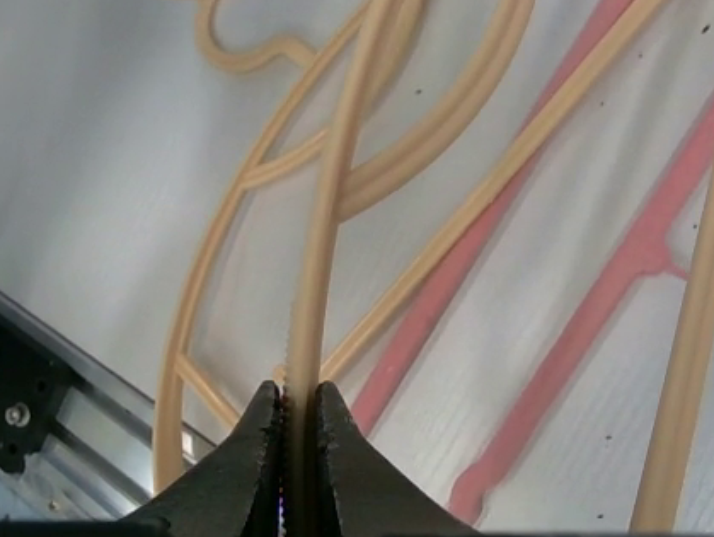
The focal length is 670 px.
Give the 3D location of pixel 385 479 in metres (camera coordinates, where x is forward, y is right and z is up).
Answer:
(0.092, 0.004, -0.029)

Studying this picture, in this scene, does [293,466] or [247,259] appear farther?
[247,259]

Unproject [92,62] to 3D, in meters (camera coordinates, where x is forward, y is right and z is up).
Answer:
(0.392, -0.157, 0.122)

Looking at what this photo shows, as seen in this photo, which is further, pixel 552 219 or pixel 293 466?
pixel 552 219

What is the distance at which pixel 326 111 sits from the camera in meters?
0.336

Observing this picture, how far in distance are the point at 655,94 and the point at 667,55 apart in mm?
17

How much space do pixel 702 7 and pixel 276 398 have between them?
25.8cm

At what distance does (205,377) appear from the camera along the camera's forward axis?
1.090 ft

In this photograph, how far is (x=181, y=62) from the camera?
0.371 metres

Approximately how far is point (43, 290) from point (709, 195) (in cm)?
34.3

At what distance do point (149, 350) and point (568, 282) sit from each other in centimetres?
21.3

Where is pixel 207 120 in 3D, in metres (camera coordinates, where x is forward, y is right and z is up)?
(0.359, -0.081, 0.079)

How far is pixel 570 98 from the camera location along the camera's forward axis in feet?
0.962

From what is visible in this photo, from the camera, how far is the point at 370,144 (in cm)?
32.6

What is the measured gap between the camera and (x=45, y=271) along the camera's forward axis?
0.381m

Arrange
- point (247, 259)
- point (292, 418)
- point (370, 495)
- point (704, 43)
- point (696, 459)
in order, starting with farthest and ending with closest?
point (247, 259), point (704, 43), point (696, 459), point (292, 418), point (370, 495)

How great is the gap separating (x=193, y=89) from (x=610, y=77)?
8.27 inches

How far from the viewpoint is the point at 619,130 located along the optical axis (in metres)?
0.290

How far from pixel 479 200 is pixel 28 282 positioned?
10.49 inches

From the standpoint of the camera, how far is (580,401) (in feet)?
0.910

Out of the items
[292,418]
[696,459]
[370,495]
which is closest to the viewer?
[370,495]

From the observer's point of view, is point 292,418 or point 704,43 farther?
point 704,43

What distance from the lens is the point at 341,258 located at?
0.321m
